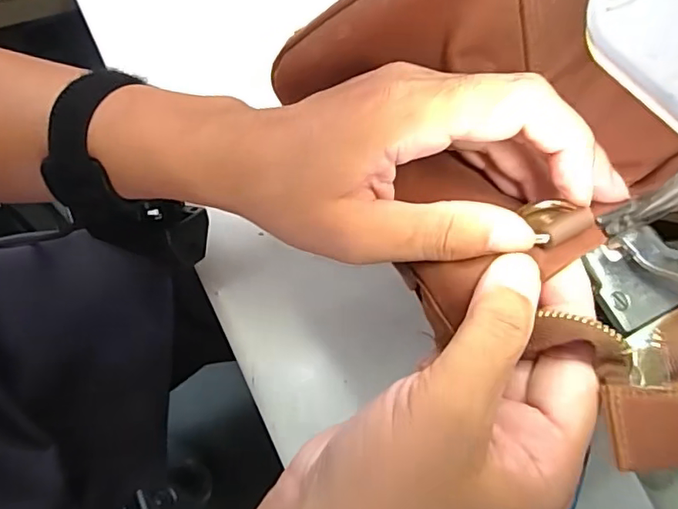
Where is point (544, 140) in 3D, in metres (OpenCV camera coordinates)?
(0.071, -0.039, 0.185)

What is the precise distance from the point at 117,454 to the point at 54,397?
7.1 centimetres

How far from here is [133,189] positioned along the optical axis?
0.254 metres

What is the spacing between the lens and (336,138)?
19.4 cm

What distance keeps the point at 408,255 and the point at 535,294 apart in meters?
0.047

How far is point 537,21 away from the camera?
21.7 cm

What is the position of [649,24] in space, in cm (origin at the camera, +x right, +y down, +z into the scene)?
(5.8, -4.3, 10.0)

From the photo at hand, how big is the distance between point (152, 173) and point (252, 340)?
12.6 centimetres

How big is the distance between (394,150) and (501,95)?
4.0 centimetres

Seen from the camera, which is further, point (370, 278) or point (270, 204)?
point (370, 278)

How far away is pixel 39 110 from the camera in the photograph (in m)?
0.243

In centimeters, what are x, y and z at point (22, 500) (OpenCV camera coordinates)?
(-22.4, 17.4, 36.9)

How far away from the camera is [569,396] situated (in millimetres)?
184

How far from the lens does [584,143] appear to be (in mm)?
185

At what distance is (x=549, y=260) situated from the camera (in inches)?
7.83

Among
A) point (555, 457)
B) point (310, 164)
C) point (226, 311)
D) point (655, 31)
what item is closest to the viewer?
point (655, 31)

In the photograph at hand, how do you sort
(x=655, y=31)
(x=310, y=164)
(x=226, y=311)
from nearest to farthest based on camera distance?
(x=655, y=31), (x=310, y=164), (x=226, y=311)

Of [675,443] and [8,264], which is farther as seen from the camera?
[8,264]

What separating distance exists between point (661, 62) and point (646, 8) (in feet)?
0.034

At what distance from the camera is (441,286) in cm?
20.9

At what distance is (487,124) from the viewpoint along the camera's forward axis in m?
0.181

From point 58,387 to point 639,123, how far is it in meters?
0.456

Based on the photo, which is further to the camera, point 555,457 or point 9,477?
point 9,477
